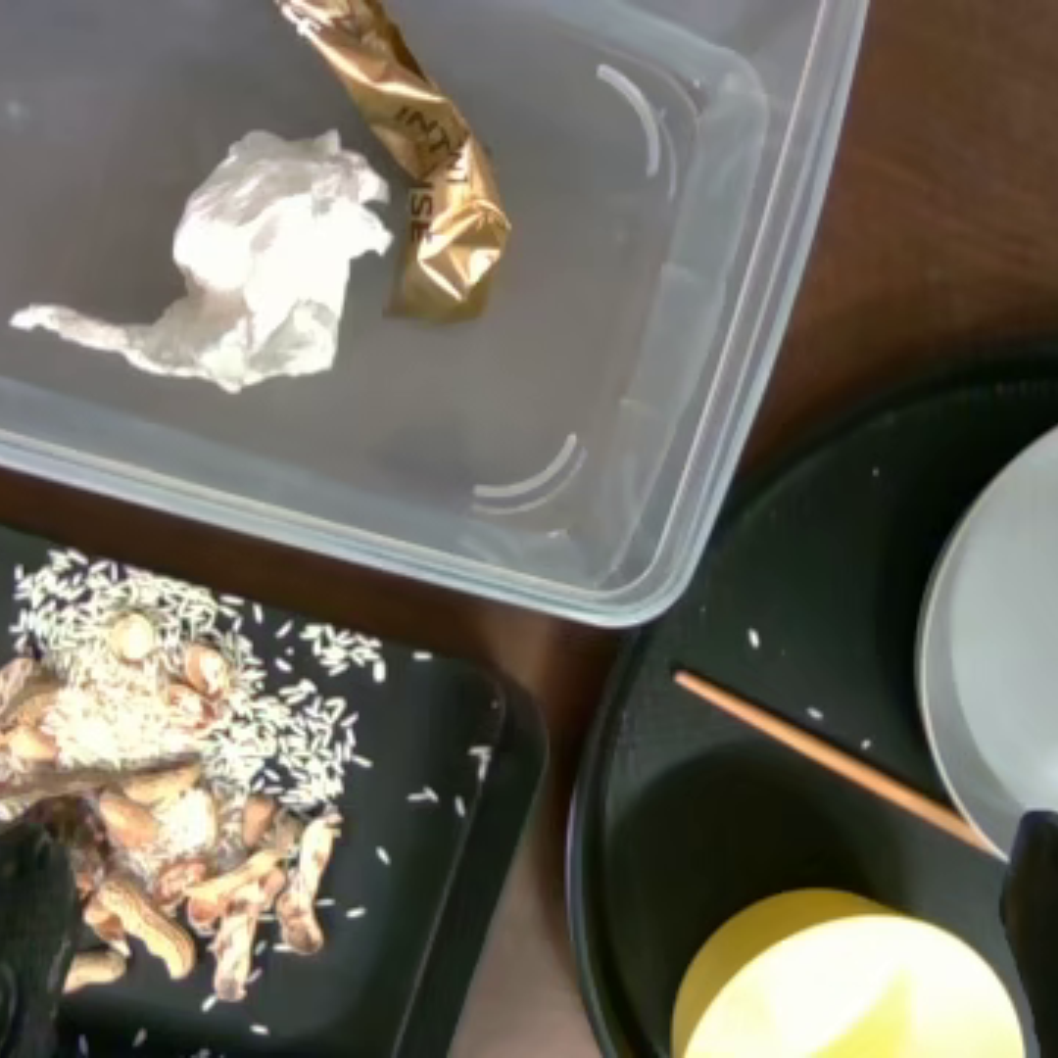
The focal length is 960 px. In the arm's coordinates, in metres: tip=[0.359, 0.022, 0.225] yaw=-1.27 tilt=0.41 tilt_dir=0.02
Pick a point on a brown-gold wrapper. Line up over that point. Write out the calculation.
Brown-gold wrapper: pixel (451, 248)
Where the gripper would land: (461, 586)
Error right in the picture ≈ -0.004 m
Error up in the picture ≈ 0.107 m
Picture right, in the arm's axes = (cos(yaw), sin(yaw)) = (cos(-1.27), sin(-1.27)) = (0.296, -0.955)
Picture up, in the arm's axes = (-sin(yaw), cos(yaw)) = (0.955, 0.296)
Move = error right × picture right + error up × picture up = -0.004 × (0.296, -0.955) + 0.107 × (0.955, 0.296) = (0.101, 0.035) m
New position = tip + move = (0.359, 0.022) + (0.101, 0.035) = (0.460, 0.057) m
Length of the move = √(0.101² + 0.035²) = 0.107 m
Already lined up (within 0.02 m)? 0.107 ≥ 0.02, so no
